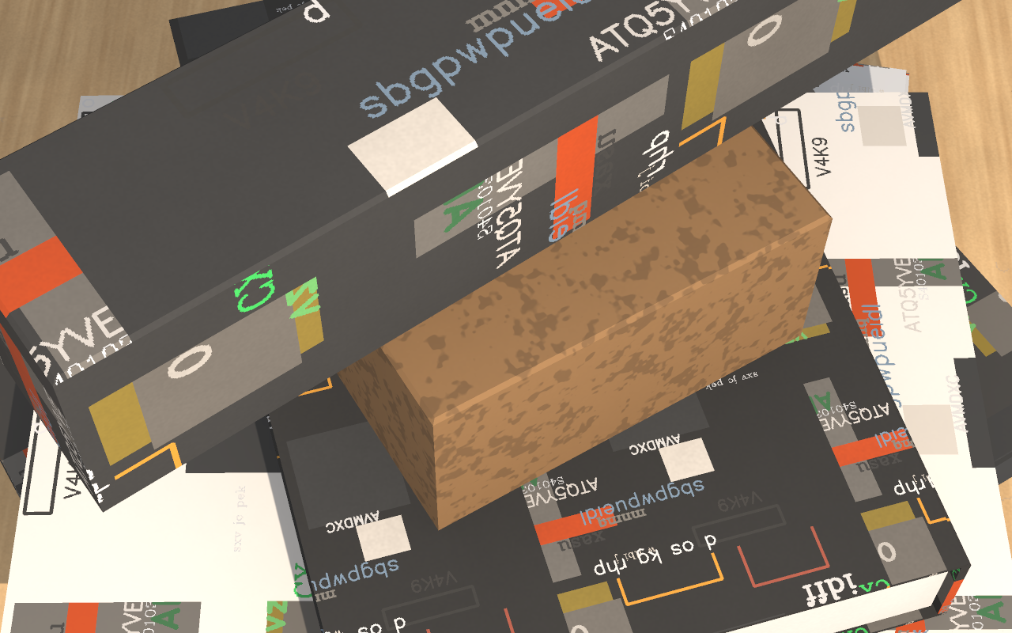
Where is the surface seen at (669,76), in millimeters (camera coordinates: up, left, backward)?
(40, -27, -303)

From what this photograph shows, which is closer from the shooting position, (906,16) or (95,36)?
(906,16)

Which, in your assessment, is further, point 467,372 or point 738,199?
point 738,199

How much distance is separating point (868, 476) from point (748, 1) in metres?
0.097

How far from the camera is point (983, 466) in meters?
0.371

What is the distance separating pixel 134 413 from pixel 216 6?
256 millimetres

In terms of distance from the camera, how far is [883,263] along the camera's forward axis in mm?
398

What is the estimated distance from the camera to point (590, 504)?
0.340m

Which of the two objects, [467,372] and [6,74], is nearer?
[467,372]

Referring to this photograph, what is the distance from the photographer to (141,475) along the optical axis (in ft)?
0.952

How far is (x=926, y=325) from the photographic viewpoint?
389 mm

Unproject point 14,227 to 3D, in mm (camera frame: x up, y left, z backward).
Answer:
(13, 74, -272)

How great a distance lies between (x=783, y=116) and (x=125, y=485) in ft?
0.643

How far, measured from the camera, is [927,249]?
40.0cm

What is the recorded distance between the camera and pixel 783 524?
338 millimetres

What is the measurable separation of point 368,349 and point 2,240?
0.065 meters

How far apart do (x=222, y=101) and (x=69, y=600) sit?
119 millimetres

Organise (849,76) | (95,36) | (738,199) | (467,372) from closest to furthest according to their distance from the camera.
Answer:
(467,372) → (738,199) → (849,76) → (95,36)

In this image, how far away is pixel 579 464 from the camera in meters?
0.344

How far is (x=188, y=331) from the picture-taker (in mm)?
269

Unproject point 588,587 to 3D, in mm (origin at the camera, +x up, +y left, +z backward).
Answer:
(-50, -15, -330)

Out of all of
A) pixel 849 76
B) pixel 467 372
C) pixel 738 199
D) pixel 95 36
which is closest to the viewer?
pixel 467 372

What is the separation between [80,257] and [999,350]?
224 mm
